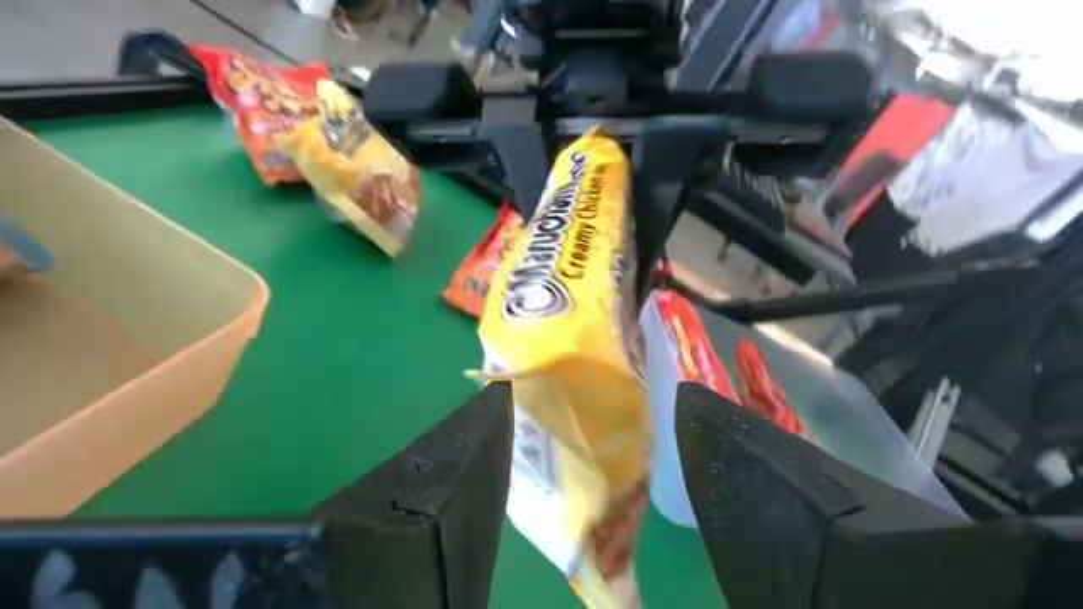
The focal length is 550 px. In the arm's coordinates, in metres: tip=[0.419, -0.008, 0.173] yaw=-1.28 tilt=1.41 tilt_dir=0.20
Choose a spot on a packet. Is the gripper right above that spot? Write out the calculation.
Packet: pixel (574, 322)
Going straight down, the gripper lands at: (583, 422)
Gap right in the image ≈ -0.009 m
Gap up in the image ≈ 0.014 m
Image right, in the arm's axes = (cos(yaw), sin(yaw)) = (cos(-1.28), sin(-1.28)) = (0.287, -0.958)
Image up, in the arm's axes = (-sin(yaw), cos(yaw)) = (0.958, 0.287)
Move = gap right * image right + gap up * image up = -0.009 * (0.287, -0.958) + 0.014 * (0.958, 0.287) = (0.011, 0.013) m
New position = tip + move = (0.419, -0.008) + (0.011, 0.013) = (0.430, 0.005) m
Distance to move = sqrt(0.011^2 + 0.013^2) = 0.017 m
Lined up (within 0.02 m)? 0.017 < 0.02, so yes
